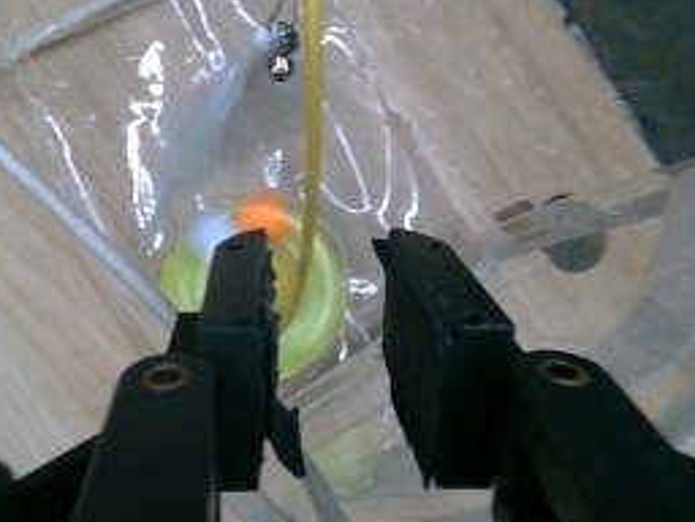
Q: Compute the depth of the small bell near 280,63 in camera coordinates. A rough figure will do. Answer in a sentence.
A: The small bell near 280,63 has a depth from the camera of 0.34 m.
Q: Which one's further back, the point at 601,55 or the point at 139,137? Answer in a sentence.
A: Between the point at 601,55 and the point at 139,137, the greater distance from the camera belongs to the point at 601,55.
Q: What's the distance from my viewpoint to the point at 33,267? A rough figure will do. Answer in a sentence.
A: The point at 33,267 has a depth from the camera of 0.28 m.
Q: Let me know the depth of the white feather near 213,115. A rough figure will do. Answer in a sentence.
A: From the viewpoint of this photo, the white feather near 213,115 is 0.32 m away.
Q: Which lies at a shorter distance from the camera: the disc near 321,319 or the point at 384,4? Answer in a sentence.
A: From the camera's viewpoint, the closer of the disc near 321,319 and the point at 384,4 is the disc near 321,319.
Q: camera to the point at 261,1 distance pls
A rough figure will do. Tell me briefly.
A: The point at 261,1 sits 0.34 m from the camera.
